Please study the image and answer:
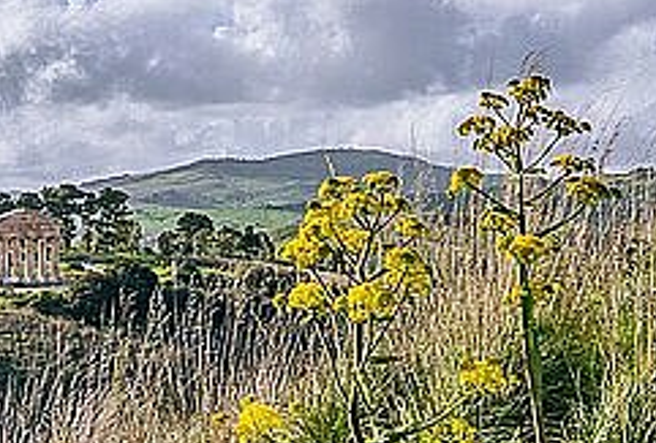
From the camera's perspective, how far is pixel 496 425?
5.14 metres

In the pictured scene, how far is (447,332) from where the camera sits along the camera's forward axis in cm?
576

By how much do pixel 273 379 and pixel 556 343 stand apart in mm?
1814

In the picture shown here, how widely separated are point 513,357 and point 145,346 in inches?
97.6

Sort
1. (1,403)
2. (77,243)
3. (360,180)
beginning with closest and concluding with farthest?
1. (360,180)
2. (1,403)
3. (77,243)

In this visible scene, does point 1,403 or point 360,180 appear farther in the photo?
point 1,403

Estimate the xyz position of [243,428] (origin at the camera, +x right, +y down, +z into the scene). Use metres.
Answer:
(-0.20, 0.50, 2.98)

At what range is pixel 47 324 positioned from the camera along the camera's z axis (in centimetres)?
3524

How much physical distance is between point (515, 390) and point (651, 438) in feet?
2.71

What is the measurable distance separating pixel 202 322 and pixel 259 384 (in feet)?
4.21

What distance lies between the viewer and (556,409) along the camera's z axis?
5201 mm

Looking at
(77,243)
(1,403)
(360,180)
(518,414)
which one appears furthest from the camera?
(77,243)

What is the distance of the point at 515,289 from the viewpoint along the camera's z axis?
3.02 meters

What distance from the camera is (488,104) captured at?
313cm

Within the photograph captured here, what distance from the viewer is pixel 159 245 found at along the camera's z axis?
1435 inches

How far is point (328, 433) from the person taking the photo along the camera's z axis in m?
5.58

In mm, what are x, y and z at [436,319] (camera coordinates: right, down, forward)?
(515, 466, 5904)

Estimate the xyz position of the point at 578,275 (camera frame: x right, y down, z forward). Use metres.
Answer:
(1.19, 0.26, 5.95)

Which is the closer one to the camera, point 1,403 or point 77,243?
point 1,403

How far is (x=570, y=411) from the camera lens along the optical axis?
5.01 meters

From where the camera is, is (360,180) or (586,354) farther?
(586,354)

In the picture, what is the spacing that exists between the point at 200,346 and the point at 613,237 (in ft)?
8.08

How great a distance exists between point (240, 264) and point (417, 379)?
455 cm
